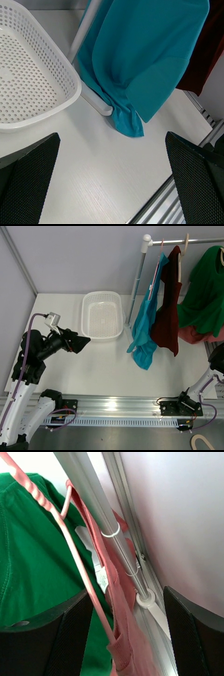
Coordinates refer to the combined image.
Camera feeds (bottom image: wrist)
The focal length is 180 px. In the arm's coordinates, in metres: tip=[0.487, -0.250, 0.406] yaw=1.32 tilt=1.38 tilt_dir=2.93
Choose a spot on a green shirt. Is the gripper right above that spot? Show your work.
Green shirt: at (21, 559)
Spot straight below the gripper: (160, 639)
Error right in the picture ≈ -0.108 m
Error up in the picture ≈ 0.034 m
Picture right, in the arm's axes = (cos(yaw), sin(yaw)) = (cos(1.32), sin(1.32)) = (0.248, 0.969)
Picture up, in the arm's axes = (-sin(yaw), cos(yaw)) = (-0.969, 0.248)
Move = error right · picture right + error up · picture up = -0.108 · (0.248, 0.969) + 0.034 · (-0.969, 0.248) = (-0.060, -0.096) m
New position = tip + move = (0.487, -0.250) + (-0.060, -0.096) = (0.427, -0.346) m
Length of the move = √((-0.060)² + (-0.096)²) = 0.113 m
Lined up (within 0.02 m)? 0.113 ≥ 0.02, so no
